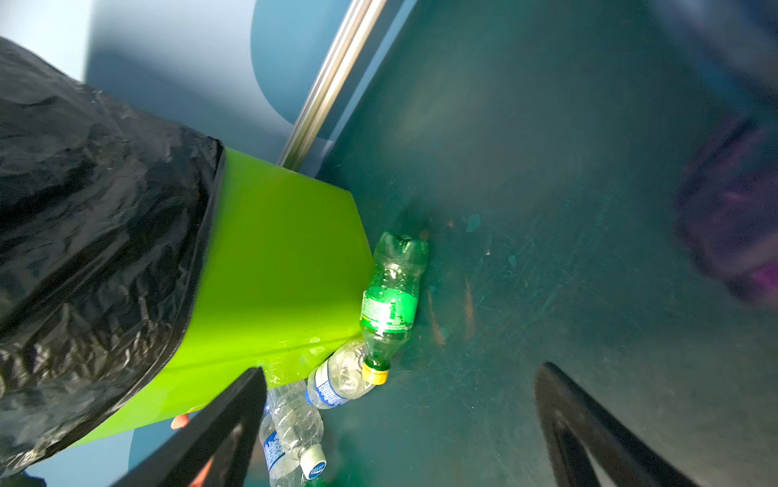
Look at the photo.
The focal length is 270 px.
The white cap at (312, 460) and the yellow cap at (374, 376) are 0.18 m apart.
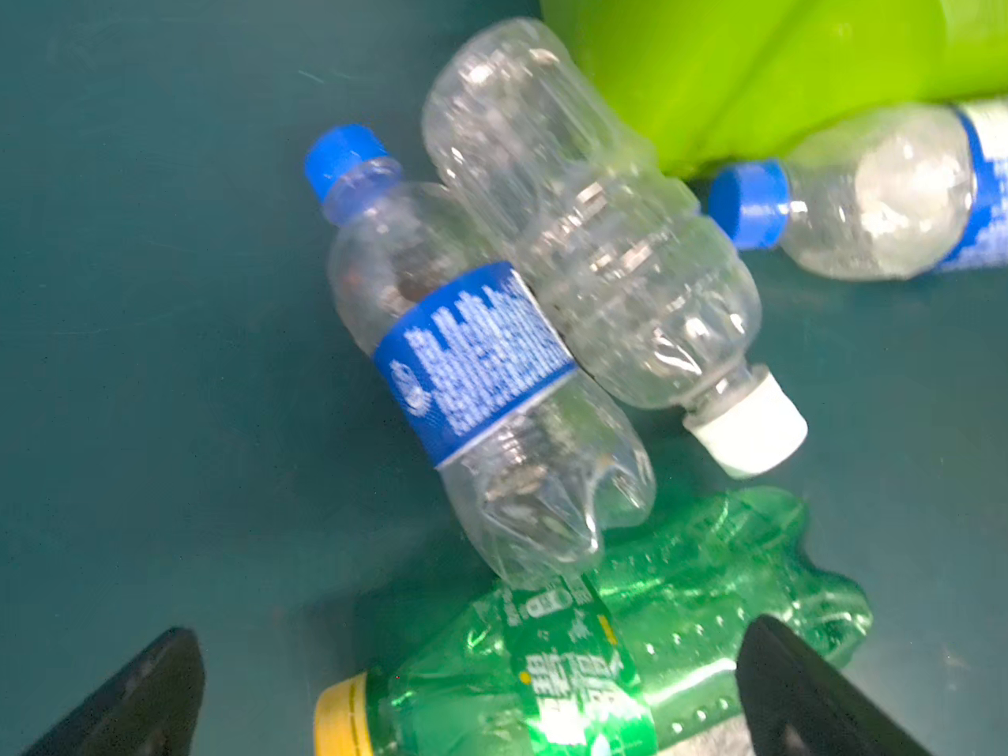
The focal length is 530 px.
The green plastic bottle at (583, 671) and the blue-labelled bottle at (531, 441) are 0.06 m apart.
